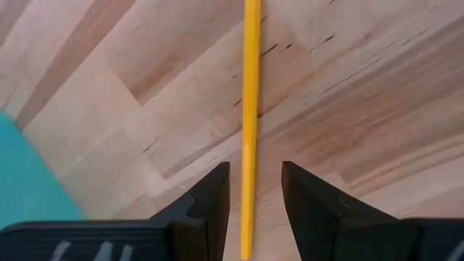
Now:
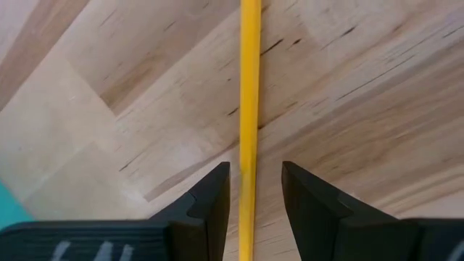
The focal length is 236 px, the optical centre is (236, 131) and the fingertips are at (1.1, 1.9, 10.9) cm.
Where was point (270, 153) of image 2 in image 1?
[268, 137]
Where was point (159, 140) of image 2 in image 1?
[176, 126]
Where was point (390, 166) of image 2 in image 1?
[366, 148]
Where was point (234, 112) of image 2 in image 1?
[238, 103]
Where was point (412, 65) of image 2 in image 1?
[380, 66]
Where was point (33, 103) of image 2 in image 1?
[74, 95]
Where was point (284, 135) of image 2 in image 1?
[278, 123]
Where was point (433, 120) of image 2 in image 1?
[399, 110]
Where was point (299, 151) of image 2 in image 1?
[291, 136]
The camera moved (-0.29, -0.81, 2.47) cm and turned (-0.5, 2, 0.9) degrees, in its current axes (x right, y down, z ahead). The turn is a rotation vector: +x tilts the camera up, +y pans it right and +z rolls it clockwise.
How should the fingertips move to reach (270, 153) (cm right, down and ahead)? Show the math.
In image 1: (268, 137)
Lens distortion: small
With the camera's turn undone = (268, 137) rotated by (0.5, -2, -0.9) degrees = (260, 134)
Shift in y = 134 − 153 = -19 px
Pixels from centre = 134 − 131 = 3 px
Depth = (focal length × move down − pixels from centre × move ahead) ÷ shift = (236 × (-0.81) − 3 × 2.47) ÷ (-19) = (-191.16 − 7.41) ÷ (-19) = -198.57 ÷ (-19) = 10.5 cm
Right of the camera = (x − centre x) × depth ÷ focal length = (270 − 236) × 10.5 ÷ 236 = 1.5 cm
Down from the camera = (y − centre y) × depth ÷ focal length = (153 − 131) × 10.5 ÷ 236 = 1.0 cm
Offset = (right, down, depth) − fingertips = (1.5, 1.0, 10.5) − (1.1, 1.9, 10.9) = (0.4, -0.9, -0.4) cm
Is that point where the fingertips would close? maybe
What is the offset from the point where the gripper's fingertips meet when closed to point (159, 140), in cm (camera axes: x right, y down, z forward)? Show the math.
In image 1: (176, 126)
Lens distortion: small
With the camera's turn undone = (176, 126) rotated by (0.5, -2, -0.9) degrees = (167, 125)
Shift in y = 125 − 140 = -15 px
Pixels from centre = 125 − 131 = -6 px
Depth = (focal length × move down − pixels from centre × move ahead) ÷ shift = (236 × (-0.81) − (-6) × 2.47) ÷ (-15) = (-191.16 − (-14.82)) ÷ (-15) = -176.34 ÷ (-15) = 11.8 cm
Right of the camera = (x − centre x) × depth ÷ focal length = (159 − 236) × 11.8 ÷ 236 = -3.9 cm
Down from the camera = (y − centre y) × depth ÷ focal length = (140 − 131) × 11.8 ÷ 236 = 0.5 cm
Offset = (right, down, depth) − fingertips = (-3.9, 0.5, 11.8) − (1.1, 1.9, 10.9) = (-5.0, -1.4, 0.9) cm
Is that point where the fingertips would close? maybe
